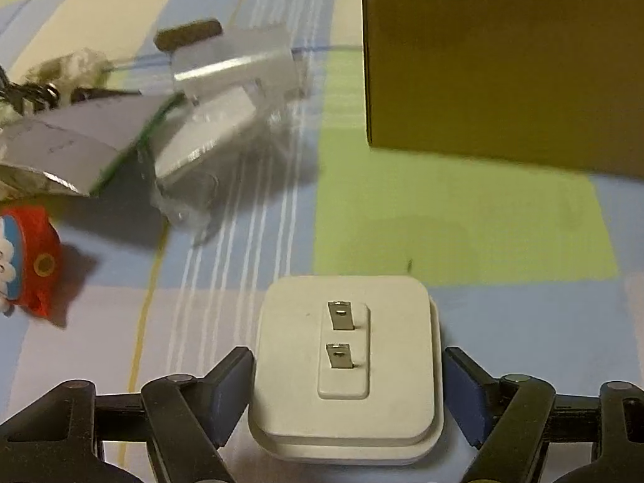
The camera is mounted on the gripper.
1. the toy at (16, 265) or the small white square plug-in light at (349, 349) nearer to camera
the small white square plug-in light
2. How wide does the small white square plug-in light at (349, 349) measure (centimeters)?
about 5.0 centimeters
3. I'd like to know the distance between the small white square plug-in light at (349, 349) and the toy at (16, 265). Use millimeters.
about 144 millimeters
